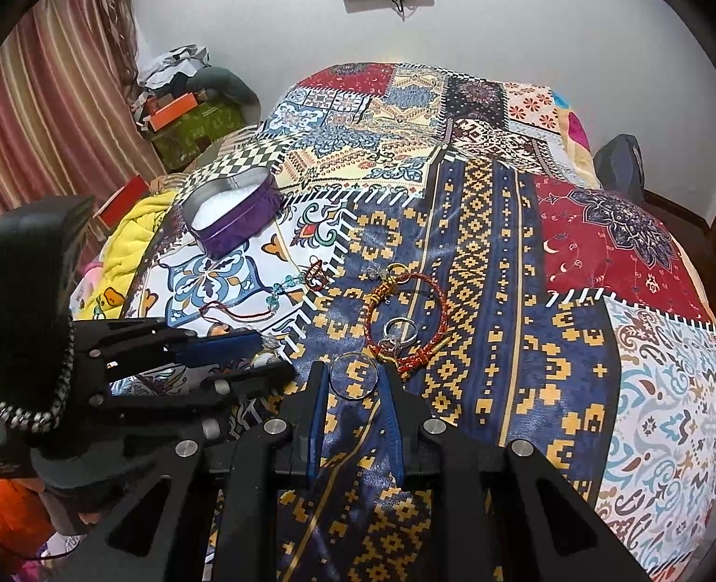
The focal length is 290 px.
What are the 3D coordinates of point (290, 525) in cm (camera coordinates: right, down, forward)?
(-2.9, 10.4, 9.5)

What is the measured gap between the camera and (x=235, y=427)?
144 millimetres

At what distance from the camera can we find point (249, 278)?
0.213 metres

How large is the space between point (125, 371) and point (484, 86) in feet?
2.554

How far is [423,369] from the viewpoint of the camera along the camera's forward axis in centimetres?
14.5

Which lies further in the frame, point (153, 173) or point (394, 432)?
point (153, 173)

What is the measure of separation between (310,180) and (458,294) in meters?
0.177

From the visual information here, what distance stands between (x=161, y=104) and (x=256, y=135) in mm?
1210

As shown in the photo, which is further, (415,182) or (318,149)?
(318,149)

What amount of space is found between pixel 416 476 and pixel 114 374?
5.80 inches

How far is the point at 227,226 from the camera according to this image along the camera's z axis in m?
0.224

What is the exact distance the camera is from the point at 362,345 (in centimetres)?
17.2

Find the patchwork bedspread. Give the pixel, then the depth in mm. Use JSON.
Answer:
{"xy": [499, 272], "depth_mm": 173}

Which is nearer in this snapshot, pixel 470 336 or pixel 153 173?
pixel 470 336

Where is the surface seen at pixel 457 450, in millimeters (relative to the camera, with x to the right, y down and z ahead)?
(27, 42, 66)

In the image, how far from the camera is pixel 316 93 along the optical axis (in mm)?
580

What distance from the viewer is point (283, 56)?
1160mm

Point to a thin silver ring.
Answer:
[353,378]

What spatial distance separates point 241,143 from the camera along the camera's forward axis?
0.964m

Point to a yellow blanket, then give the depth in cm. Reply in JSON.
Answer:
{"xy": [128, 240], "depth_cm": 44.5}
